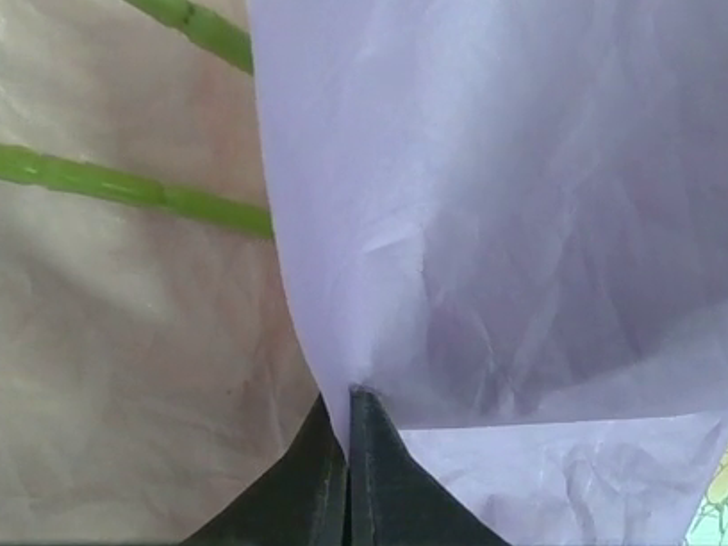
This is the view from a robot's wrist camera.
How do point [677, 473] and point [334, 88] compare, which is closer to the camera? Point [334, 88]
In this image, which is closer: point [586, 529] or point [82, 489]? Point [82, 489]
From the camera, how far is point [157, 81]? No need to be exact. 12 cm
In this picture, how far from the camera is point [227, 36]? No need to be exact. 13 cm
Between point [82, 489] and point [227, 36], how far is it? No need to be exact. 8 cm
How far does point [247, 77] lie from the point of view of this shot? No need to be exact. 13 cm
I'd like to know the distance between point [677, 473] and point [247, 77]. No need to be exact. 14 cm
